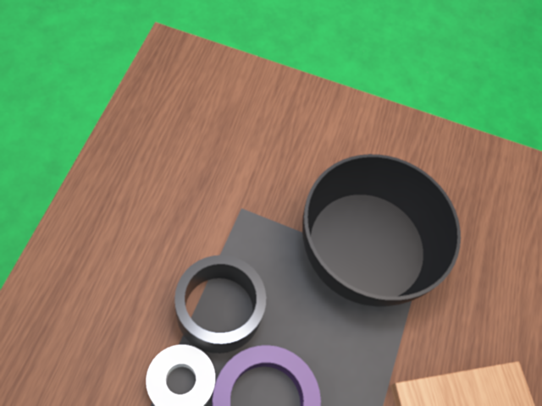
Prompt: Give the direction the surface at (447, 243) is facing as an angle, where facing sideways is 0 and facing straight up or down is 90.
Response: Approx. 8 degrees.

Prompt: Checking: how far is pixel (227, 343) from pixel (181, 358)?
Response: Approx. 2.1 in.

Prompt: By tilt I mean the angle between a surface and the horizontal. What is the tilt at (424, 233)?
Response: Approx. 67 degrees.

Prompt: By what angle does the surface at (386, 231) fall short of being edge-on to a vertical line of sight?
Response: Approx. 90 degrees.

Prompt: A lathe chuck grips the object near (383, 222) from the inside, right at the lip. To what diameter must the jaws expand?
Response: Approx. 6.7 in.

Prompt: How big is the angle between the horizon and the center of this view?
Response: Approx. 63 degrees.

